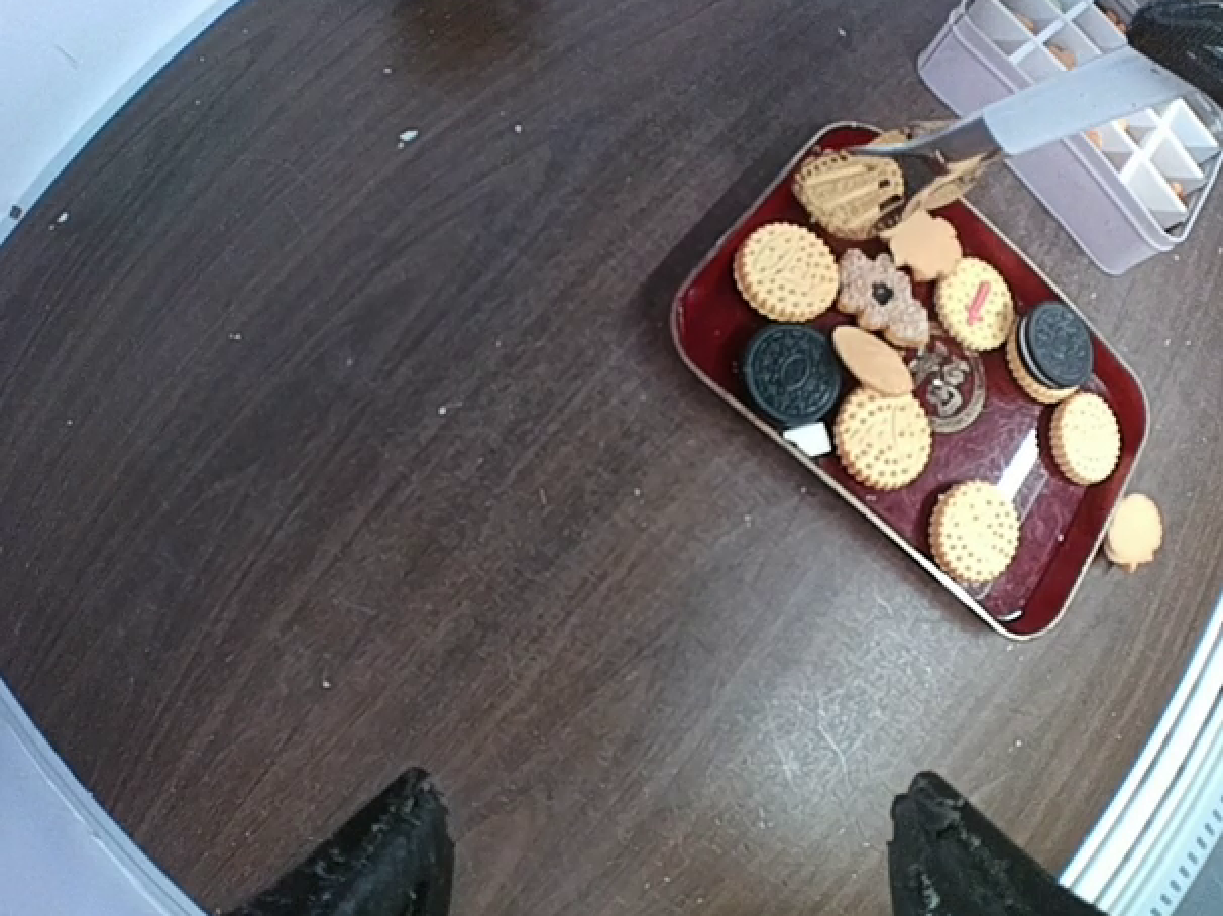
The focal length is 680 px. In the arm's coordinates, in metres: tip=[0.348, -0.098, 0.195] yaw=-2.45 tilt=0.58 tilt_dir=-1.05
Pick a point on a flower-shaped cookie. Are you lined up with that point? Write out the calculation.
Flower-shaped cookie: at (876, 295)
Going straight down, the gripper lands at: (618, 653)
Offset right in the image ~ 0.119 m
Offset up in the image ~ 0.161 m
Image right, in the arm's axes = (cos(yaw), sin(yaw)) = (cos(-2.45), sin(-2.45)) = (-0.770, -0.638)
Image up, in the arm's axes = (-sin(yaw), cos(yaw)) = (0.638, -0.770)
Move = offset right * image right + offset up * image up = 0.119 * (-0.770, -0.638) + 0.161 * (0.638, -0.770) = (0.011, -0.200) m
Goal = tip + move = (0.348, -0.098) + (0.011, -0.200) = (0.359, -0.298) m
Length of the move = sqrt(0.011**2 + (-0.200)**2) = 0.200 m
Lined up (within 0.02 m)? 0.200 >= 0.02, so no
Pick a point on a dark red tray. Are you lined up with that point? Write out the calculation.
Dark red tray: at (993, 432)
Going straight down, the gripper lands at: (618, 653)
Offset right in the image ~ 0.186 m
Offset up in the image ~ 0.099 m
Image right, in the arm's axes = (cos(yaw), sin(yaw)) = (cos(-2.45), sin(-2.45)) = (-0.770, -0.638)
Image up, in the arm's axes = (-sin(yaw), cos(yaw)) = (0.638, -0.770)
Move = offset right * image right + offset up * image up = 0.186 * (-0.770, -0.638) + 0.099 * (0.638, -0.770) = (-0.080, -0.195) m
Goal = tip + move = (0.348, -0.098) + (-0.080, -0.195) = (0.268, -0.293) m
Length of the move = sqrt((-0.080)**2 + (-0.195)**2) = 0.211 m
Lined up (within 0.02 m)? 0.211 >= 0.02, so no
